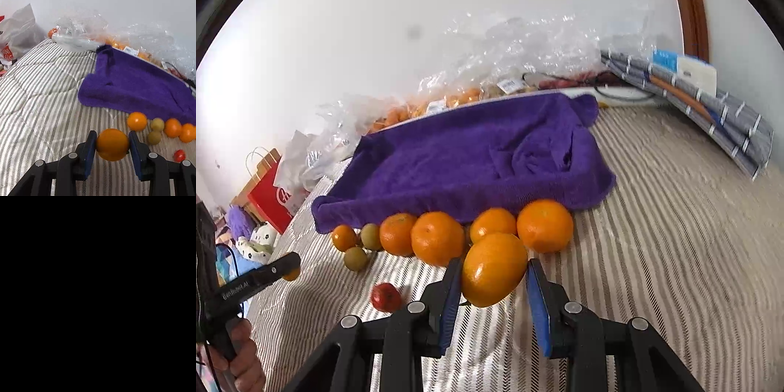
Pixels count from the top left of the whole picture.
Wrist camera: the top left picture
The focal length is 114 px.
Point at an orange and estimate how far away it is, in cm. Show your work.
Location: (112, 144)
Opposite edges: (96, 144), (129, 145)
Size in pixels = √((129 − 96)² + (145 − 144)²) = 33 px
True size ≈ 3.1 cm
Distance from the camera = focal length × true size ÷ size in pixels = 114 × 3.1 ÷ 33 = 10.7 cm
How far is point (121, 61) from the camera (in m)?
0.330
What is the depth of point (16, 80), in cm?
16.0
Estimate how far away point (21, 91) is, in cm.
15.5
